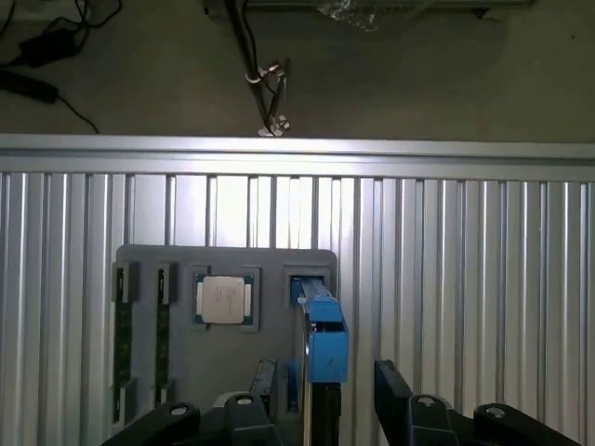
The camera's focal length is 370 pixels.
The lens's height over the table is thirty-five centimetres.
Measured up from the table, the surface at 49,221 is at zero centimetres.
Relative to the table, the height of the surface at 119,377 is three centimetres.
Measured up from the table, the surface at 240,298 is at two centimetres.
